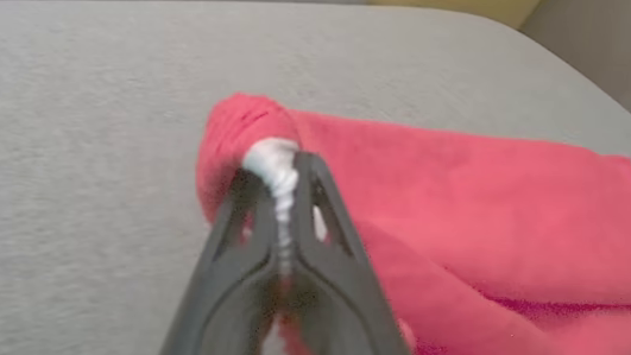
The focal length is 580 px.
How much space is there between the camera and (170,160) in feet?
0.81

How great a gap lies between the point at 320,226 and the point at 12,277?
0.14 meters

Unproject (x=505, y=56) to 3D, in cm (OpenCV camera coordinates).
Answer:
(17.7, -11.4, 54.6)

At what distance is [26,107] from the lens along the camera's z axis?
235mm

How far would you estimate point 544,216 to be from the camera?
238 millimetres

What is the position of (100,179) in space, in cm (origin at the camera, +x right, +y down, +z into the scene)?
(-8.4, 0.1, 22.3)

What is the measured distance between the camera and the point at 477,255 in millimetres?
194

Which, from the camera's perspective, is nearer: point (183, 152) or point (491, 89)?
point (183, 152)

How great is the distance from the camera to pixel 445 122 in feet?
1.23

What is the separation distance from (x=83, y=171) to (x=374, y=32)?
0.942ft

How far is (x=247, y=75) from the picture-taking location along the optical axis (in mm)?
320

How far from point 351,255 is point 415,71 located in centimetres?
35.0

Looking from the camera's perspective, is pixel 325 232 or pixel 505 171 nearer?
pixel 325 232

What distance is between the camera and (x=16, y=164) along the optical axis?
0.694 ft

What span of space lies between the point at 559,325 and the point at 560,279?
0.01 m

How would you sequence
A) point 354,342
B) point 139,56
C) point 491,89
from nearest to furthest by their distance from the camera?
1. point 354,342
2. point 139,56
3. point 491,89

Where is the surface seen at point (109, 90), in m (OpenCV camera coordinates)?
(-0.096, -0.041, 0.265)

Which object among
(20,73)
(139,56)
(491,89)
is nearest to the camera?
(20,73)

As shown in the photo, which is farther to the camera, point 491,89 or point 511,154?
point 491,89

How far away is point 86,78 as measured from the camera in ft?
0.87

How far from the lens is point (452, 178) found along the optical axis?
0.763ft

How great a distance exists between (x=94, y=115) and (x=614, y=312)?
8.70 inches

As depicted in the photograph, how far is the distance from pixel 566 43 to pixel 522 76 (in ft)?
1.49
